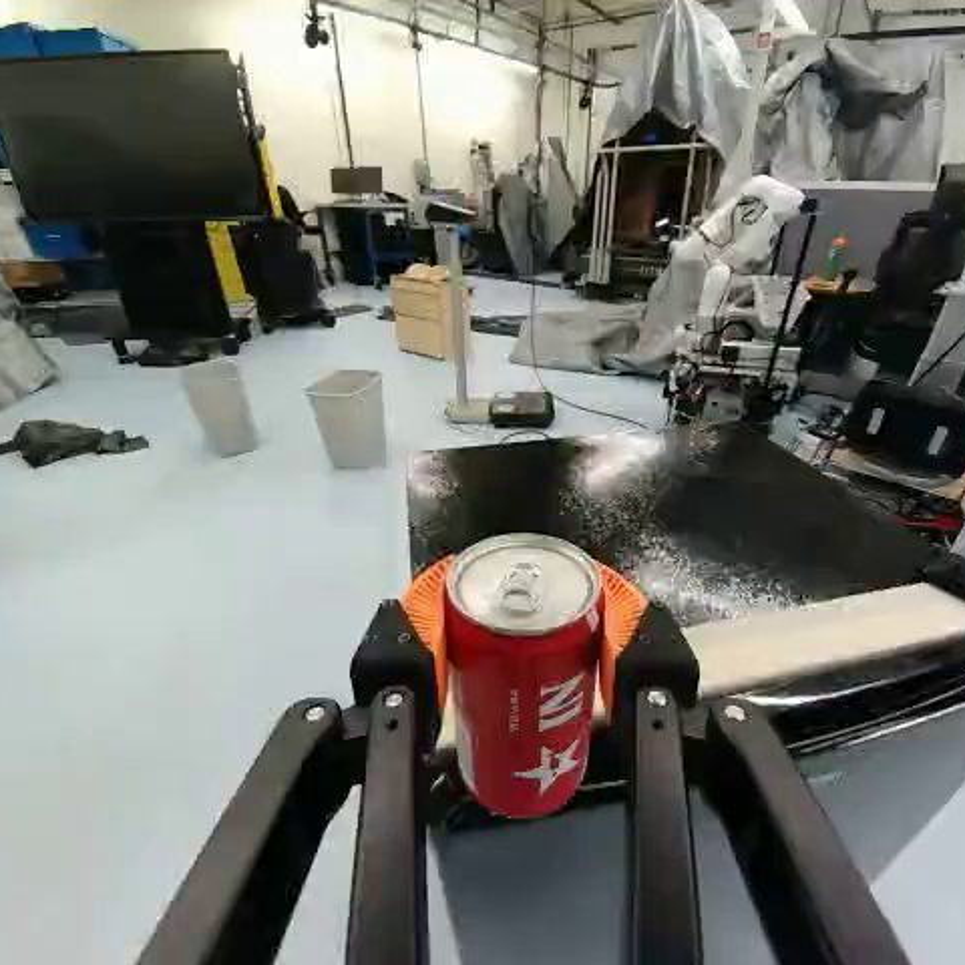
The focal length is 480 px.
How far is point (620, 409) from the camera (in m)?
2.878
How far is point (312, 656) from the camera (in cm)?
132.3
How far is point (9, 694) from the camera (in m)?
1.189
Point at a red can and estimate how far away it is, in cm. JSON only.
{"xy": [521, 602], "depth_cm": 16.6}
